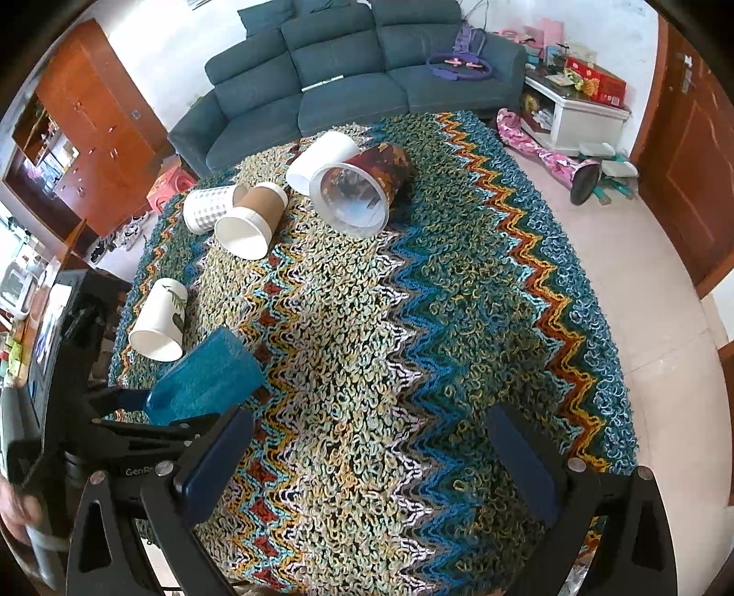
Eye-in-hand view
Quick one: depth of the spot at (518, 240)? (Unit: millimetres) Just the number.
256
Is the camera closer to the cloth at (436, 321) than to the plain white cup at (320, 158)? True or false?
true
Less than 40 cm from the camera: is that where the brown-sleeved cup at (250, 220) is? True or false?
true
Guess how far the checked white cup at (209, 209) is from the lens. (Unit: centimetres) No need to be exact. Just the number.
31
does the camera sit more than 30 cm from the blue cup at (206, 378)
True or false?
false
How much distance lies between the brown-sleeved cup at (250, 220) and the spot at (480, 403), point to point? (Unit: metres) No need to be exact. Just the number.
0.28
